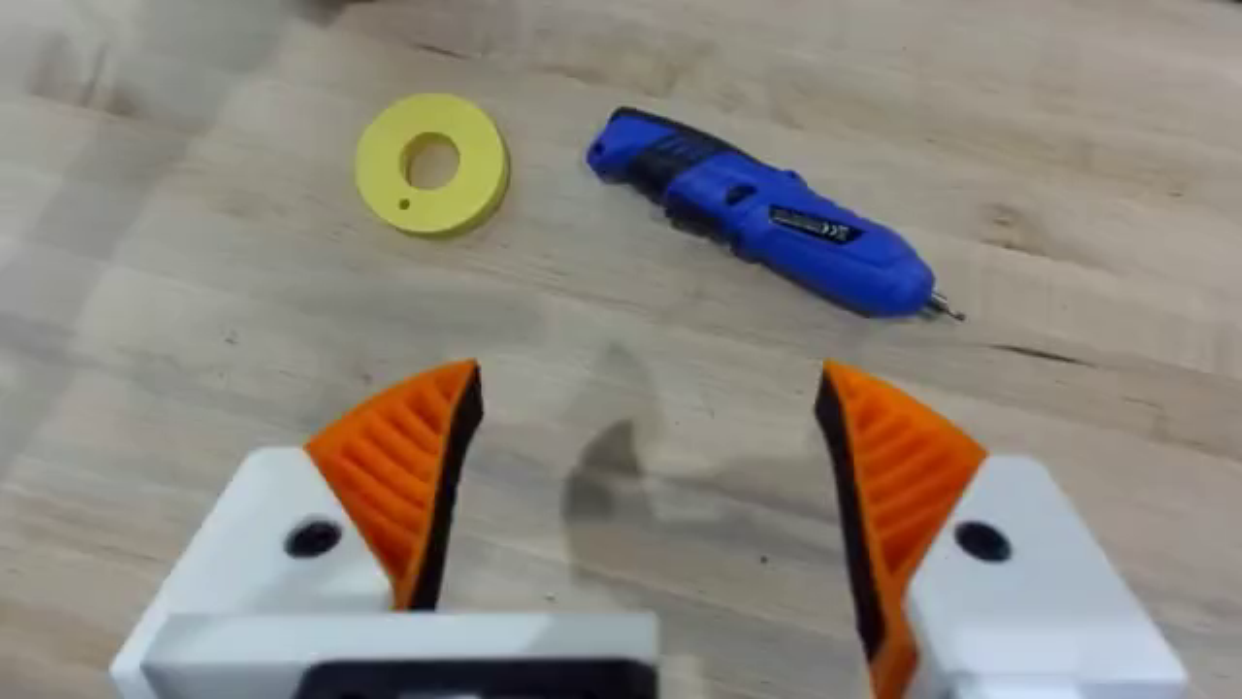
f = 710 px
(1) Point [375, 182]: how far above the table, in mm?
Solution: 15mm
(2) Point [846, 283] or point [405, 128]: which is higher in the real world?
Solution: Point [846, 283]
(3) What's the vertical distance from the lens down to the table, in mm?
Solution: 413mm
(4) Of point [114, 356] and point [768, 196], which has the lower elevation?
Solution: Point [114, 356]
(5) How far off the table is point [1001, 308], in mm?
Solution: 0mm
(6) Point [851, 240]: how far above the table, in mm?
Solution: 45mm
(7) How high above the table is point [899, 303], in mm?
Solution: 39mm
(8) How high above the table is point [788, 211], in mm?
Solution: 43mm
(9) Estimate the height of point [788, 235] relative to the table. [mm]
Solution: 42mm
